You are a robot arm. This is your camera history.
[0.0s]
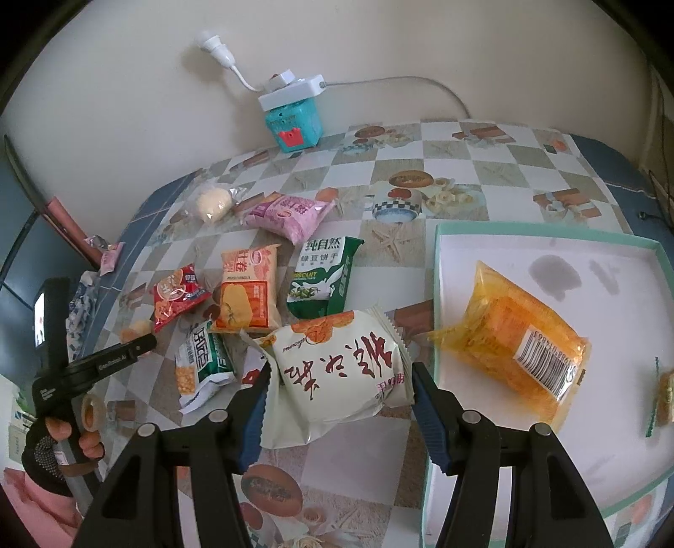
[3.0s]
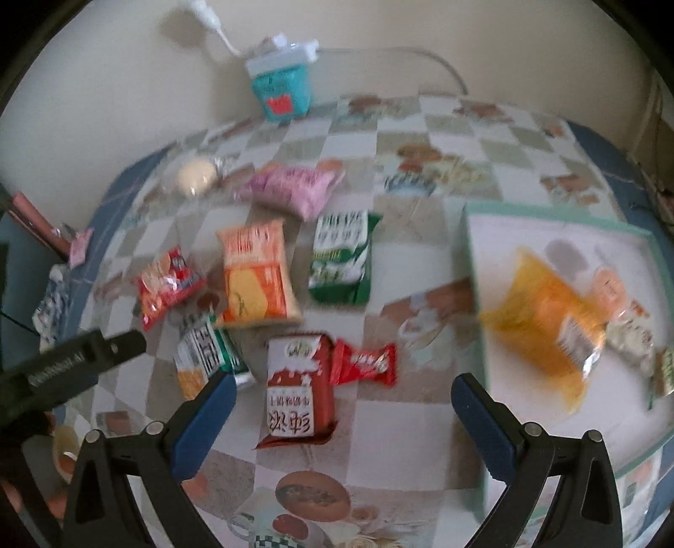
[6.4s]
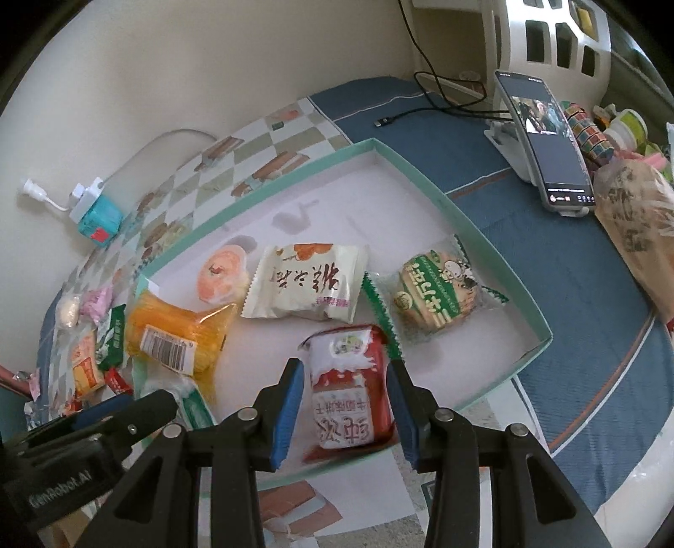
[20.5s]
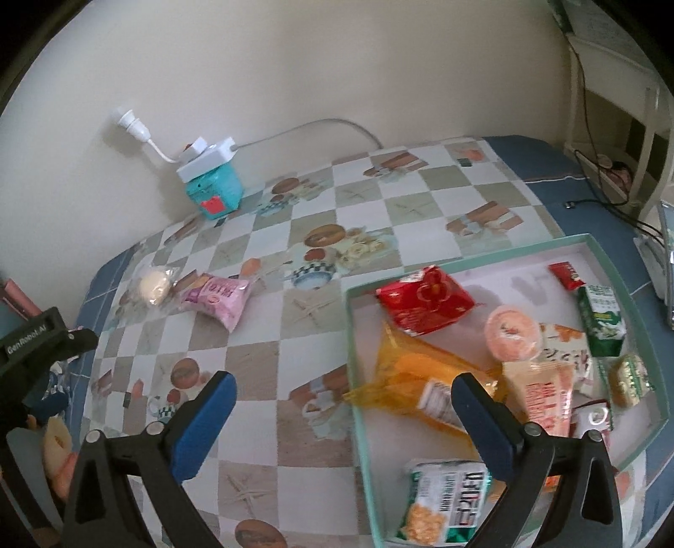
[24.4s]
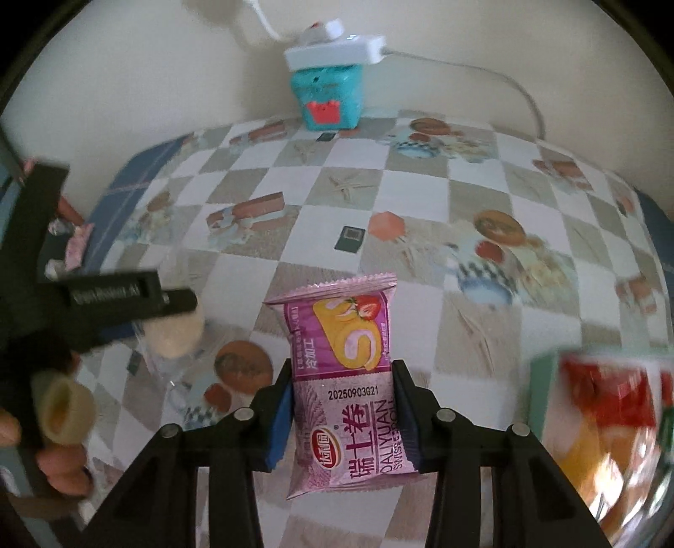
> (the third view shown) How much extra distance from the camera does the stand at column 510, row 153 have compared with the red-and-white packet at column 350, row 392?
7.9 cm.
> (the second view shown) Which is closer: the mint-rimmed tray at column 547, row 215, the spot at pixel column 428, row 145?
The mint-rimmed tray at column 547, row 215.
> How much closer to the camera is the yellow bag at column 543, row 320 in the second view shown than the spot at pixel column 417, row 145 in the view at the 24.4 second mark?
14.0 cm.
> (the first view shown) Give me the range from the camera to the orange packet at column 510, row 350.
11.3 cm.
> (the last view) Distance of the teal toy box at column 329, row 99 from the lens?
24.2 cm.
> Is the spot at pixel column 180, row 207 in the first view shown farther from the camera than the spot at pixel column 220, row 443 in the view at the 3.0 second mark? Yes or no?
Yes.
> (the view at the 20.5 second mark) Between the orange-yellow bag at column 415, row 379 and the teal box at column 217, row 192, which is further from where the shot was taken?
The teal box.
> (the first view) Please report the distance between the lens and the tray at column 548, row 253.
17.9 cm.
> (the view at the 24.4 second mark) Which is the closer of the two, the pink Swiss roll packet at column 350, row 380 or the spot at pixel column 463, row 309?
The pink Swiss roll packet at column 350, row 380.
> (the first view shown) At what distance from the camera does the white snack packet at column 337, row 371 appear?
10.3 cm.
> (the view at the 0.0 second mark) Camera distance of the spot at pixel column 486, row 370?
14.1 cm.
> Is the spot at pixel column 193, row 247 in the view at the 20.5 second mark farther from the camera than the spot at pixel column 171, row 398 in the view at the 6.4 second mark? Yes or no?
Yes.
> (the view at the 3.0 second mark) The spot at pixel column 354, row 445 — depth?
15.2 cm.
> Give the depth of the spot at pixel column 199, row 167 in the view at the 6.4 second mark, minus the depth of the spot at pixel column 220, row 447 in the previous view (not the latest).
16.4 cm.
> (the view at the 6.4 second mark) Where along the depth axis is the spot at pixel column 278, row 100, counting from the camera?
39.0 cm.
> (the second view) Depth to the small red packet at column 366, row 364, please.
15.9 cm.
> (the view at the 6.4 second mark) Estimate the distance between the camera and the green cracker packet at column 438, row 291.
14.6 cm.
